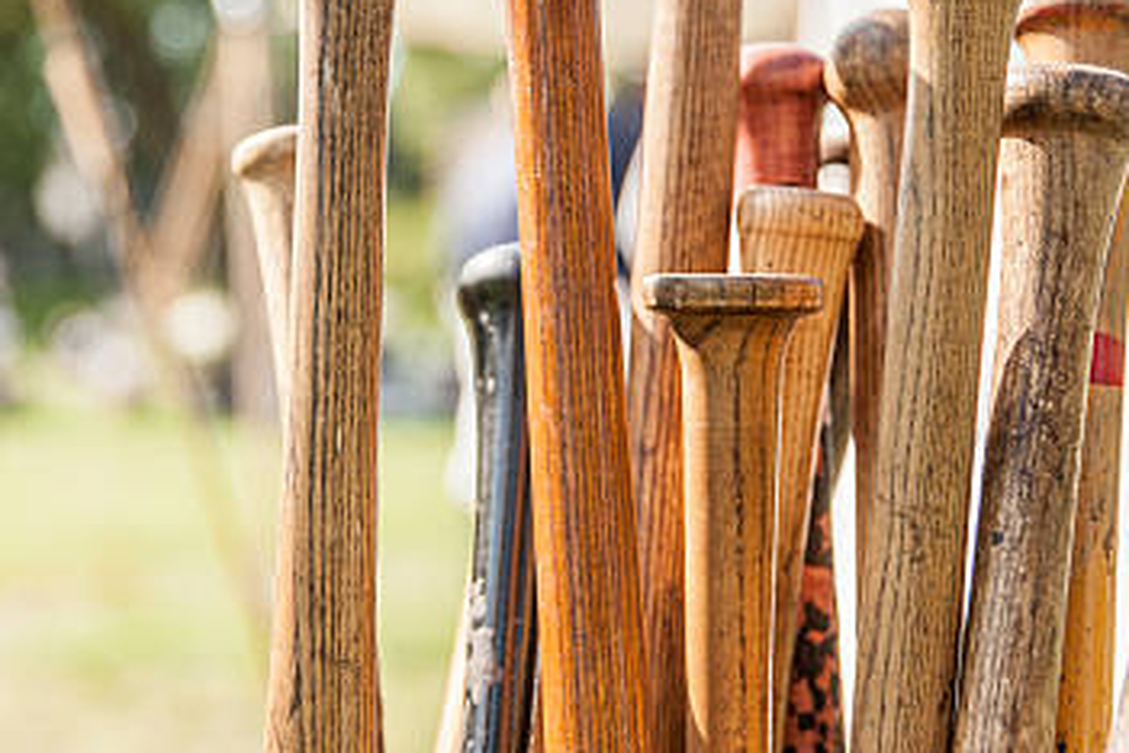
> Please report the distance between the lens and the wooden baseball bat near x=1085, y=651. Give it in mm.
approx. 766 millimeters
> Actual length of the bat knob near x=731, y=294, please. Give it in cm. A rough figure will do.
approx. 6 centimeters
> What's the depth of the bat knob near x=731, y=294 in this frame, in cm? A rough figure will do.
approx. 73 centimeters
